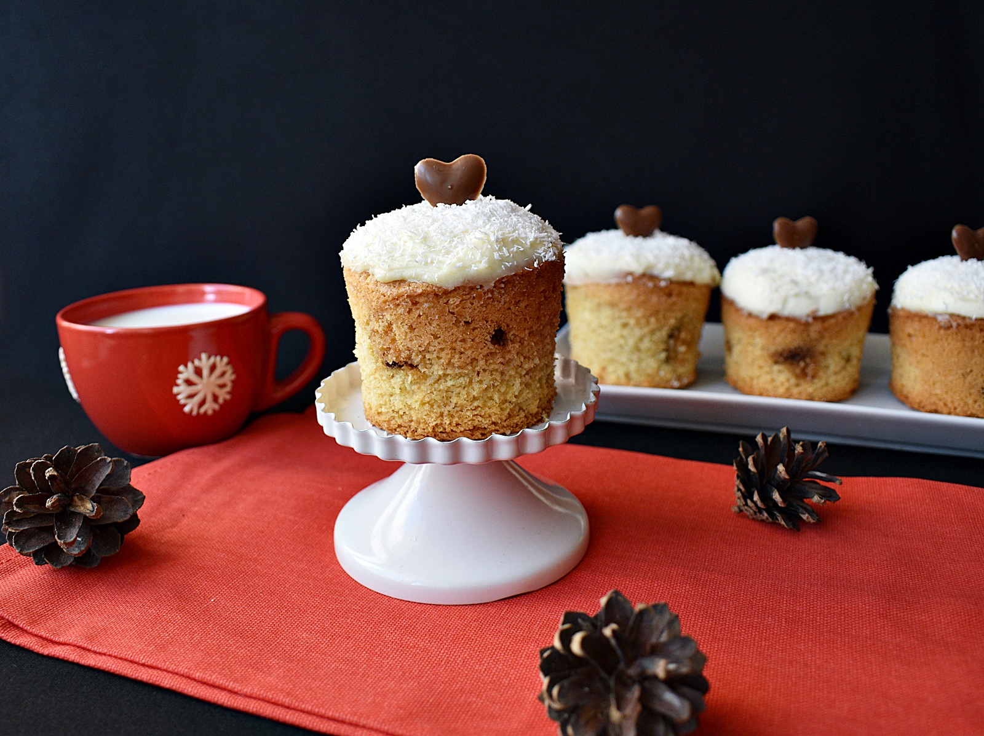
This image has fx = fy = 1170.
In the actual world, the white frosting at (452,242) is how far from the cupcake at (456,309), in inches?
About 0.9 inches.
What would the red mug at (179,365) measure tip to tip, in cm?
around 11.7 centimeters
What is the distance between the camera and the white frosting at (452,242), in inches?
It's roughly 15.6 inches from the lens.
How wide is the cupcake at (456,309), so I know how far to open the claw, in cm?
7.2 centimeters or so.
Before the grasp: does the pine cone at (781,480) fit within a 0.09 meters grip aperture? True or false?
true
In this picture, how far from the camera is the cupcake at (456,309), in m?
It's roughly 0.400 meters from the lens.
